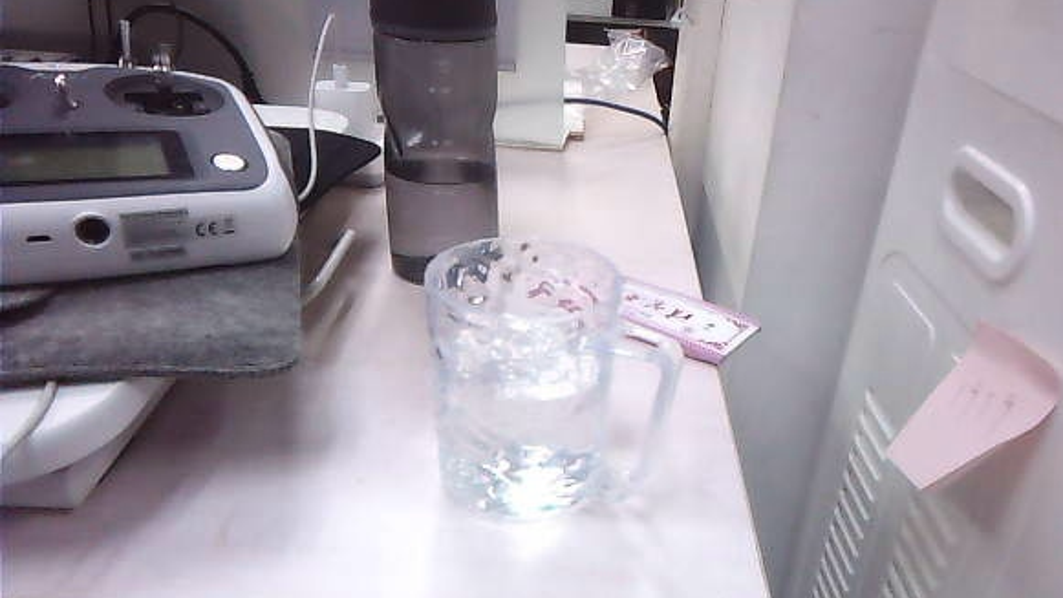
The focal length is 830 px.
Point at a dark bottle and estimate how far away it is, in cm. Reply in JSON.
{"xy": [432, 8], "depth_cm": 44.9}
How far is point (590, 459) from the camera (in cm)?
35.0
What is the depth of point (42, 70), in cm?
40.1
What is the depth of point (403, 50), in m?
0.460
